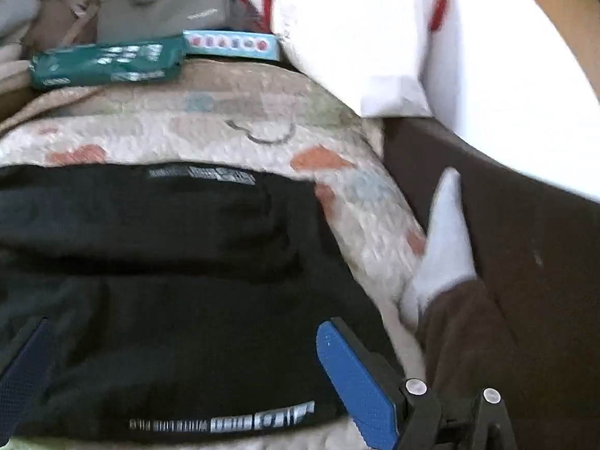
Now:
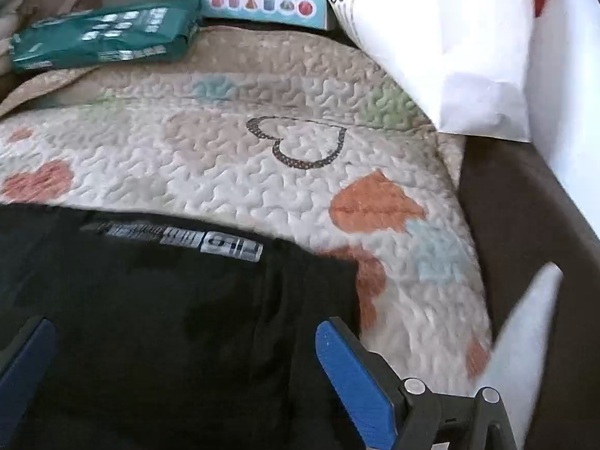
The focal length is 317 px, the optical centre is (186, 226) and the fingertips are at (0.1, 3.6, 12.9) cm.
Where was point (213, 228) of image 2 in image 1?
[220, 166]
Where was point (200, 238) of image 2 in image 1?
[213, 172]
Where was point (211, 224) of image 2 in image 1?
[219, 165]
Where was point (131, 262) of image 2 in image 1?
[169, 190]
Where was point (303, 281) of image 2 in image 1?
[283, 191]
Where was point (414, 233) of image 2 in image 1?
[351, 174]
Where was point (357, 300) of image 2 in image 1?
[320, 203]
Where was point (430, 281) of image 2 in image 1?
[367, 198]
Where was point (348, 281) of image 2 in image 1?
[312, 194]
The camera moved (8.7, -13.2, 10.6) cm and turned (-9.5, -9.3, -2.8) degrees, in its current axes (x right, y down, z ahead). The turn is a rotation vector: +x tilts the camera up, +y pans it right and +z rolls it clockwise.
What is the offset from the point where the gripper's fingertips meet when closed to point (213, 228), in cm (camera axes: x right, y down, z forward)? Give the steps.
Match in image 1: (220, 166)
Lens distortion: small
Without the rotation = (220, 166) rotated by (9.5, 9.3, 2.8) degrees = (281, 109)
Parallax in y = 109 - 228 = -119 px
Pixels from centre = 109 - 226 = -117 px
Depth = (focal length * move down - pixels from centre * move ahead) / parallax = (317 * (-13.2) - (-117) * 10.6) / (-119) = (-4184.4 - (-1240.2)) / (-119) = -2944.2 / (-119) = 24.7 cm
Right of the camera = (x - centre x) * depth / focal length = (213 - 186) * 24.7 / 317 = 2.1 cm
Down from the camera = (y - centre y) * depth / focal length = (228 - 226) * 24.7 / 317 = 0.2 cm
Offset = (right, down, depth) - fingertips = (2.1, 0.2, 24.7) - (0.1, 3.6, 12.9) = (2.0, -3.4, 11.8) cm
Between the fingers? no
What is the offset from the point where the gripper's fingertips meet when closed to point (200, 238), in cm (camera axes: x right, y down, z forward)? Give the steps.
Match in image 1: (213, 172)
Lens distortion: small
Without the rotation = (213, 172) rotated by (9.5, 9.3, 2.8) degrees = (273, 116)
Parallax in y = 116 - 238 = -122 px
Pixels from centre = 116 - 226 = -110 px
Depth = (focal length * move down - pixels from centre * move ahead) / parallax = (317 * (-13.2) - (-110) * 10.6) / (-122) = (-4184.4 - (-1166)) / (-122) = -3018.4 / (-122) = 24.7 cm
Right of the camera = (x - centre x) * depth / focal length = (200 - 186) * 24.7 / 317 = 1.1 cm
Down from the camera = (y - centre y) * depth / focal length = (238 - 226) * 24.7 / 317 = 0.9 cm
Offset = (right, down, depth) - fingertips = (1.1, 0.9, 24.7) - (0.1, 3.6, 12.9) = (1.0, -2.7, 11.8) cm
Between the fingers? no
